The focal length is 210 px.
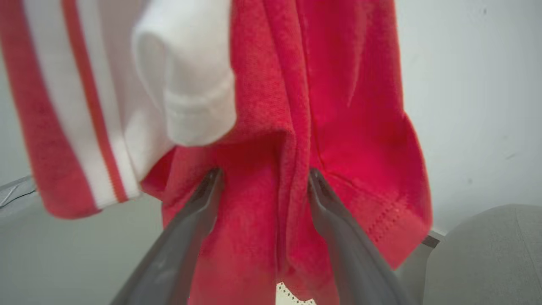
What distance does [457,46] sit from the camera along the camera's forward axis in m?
0.39

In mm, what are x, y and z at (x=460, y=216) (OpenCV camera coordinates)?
(503, 129, 521)

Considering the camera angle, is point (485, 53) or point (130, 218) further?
point (130, 218)

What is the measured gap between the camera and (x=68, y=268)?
1.384 feet

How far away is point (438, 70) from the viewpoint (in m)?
0.43

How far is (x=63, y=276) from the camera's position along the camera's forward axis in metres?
0.41

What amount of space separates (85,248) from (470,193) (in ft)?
3.07

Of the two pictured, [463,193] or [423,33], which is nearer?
[423,33]

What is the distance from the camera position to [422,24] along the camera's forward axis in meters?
0.41

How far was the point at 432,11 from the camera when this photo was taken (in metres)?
0.39

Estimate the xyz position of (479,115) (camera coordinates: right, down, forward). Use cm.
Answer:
(44.8, -11.4, 41.5)

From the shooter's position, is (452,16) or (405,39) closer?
(452,16)

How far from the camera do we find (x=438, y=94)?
1.462 feet

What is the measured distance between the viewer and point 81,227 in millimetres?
472

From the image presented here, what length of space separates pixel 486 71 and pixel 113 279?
924 mm

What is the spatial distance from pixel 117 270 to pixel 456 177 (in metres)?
0.85

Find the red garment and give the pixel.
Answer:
(360,105)

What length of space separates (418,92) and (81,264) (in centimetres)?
86.8
